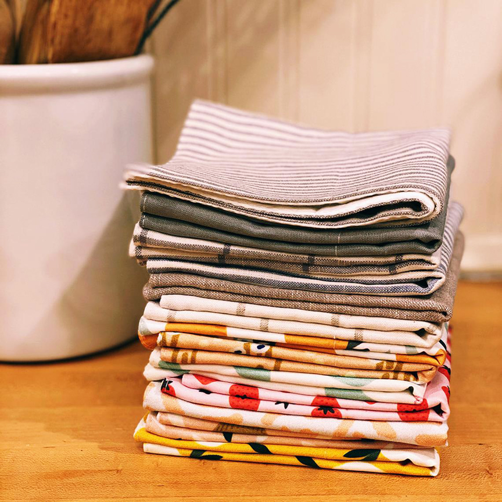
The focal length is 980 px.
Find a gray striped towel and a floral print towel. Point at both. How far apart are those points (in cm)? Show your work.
Gray striped towel: pixel (302, 170), depth ≈ 47.1 cm
Floral print towel: pixel (301, 421), depth ≈ 43.8 cm
Offset across the image ≈ 11.5 cm
Depth offset = 47.1 - 43.8 = 3.3 cm
Distance = √(offset across the image² + depth offset²) = √(11.5² + 3.3²) = 12.0 cm
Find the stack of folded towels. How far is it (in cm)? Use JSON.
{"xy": [297, 294], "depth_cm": 43.5}
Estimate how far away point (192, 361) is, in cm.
44.5
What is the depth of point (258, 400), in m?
0.443
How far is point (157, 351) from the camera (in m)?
0.453
